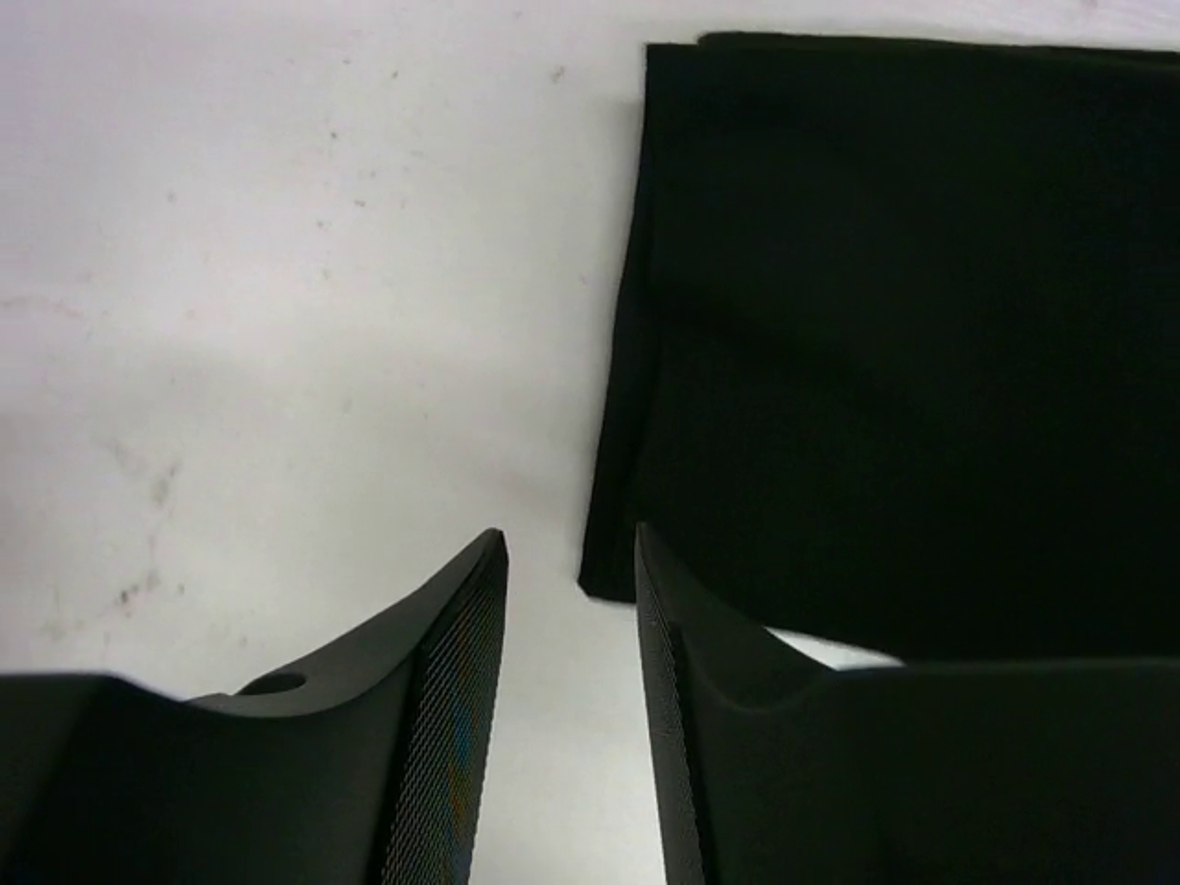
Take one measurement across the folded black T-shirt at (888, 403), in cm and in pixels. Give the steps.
Actual span ≈ 17.7 cm
Opposite edges: (878, 648), (905, 40)
Apparent span = √((905 − 878)² + (648 − 40)²) = 609 px
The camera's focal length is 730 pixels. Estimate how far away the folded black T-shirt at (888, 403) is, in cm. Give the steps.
Depth = focal length × actual span / apparent span = 730 × 17.7 / 609 = 21.2 cm
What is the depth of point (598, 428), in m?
0.235
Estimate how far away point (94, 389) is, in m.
0.273
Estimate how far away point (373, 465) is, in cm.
25.3
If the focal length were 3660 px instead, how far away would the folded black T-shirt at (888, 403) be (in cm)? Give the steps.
Depth = focal length × actual span / apparent span = 3660 × 17.7 / 609 = 106.4 cm
